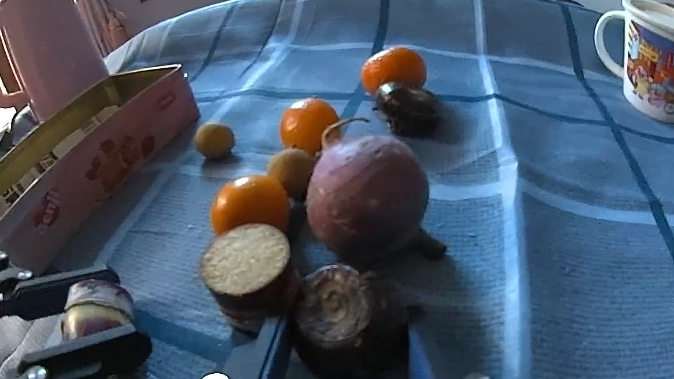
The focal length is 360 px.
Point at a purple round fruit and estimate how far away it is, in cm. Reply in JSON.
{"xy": [368, 195], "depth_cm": 12.0}
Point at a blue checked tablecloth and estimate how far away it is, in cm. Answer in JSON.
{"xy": [614, 264], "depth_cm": 12.9}
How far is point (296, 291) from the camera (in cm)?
12.1
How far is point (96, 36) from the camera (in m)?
0.769
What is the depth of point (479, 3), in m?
0.306
